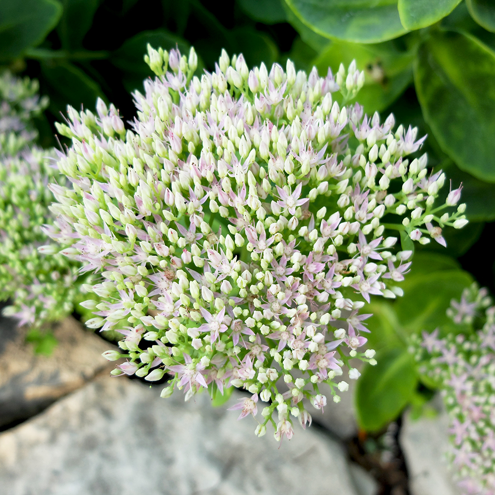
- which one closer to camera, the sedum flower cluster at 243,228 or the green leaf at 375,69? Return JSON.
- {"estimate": "sedum flower cluster"}
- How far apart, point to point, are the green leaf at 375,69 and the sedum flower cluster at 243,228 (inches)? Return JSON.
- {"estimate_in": 4}
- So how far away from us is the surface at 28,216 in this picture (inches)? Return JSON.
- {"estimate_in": 10}
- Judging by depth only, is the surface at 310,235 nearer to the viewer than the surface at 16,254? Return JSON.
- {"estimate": true}
